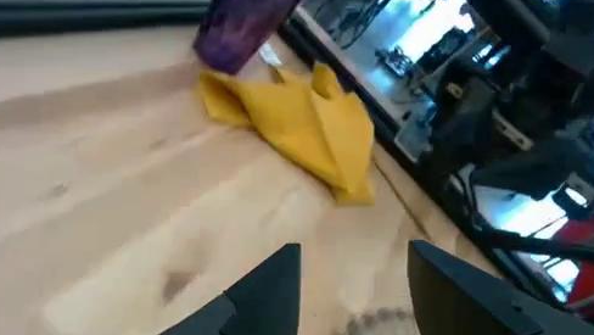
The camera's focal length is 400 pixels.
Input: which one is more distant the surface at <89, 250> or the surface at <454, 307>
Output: the surface at <89, 250>
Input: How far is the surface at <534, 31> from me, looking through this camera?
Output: about 75.3 centimeters
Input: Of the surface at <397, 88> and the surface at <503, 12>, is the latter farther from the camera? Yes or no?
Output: no
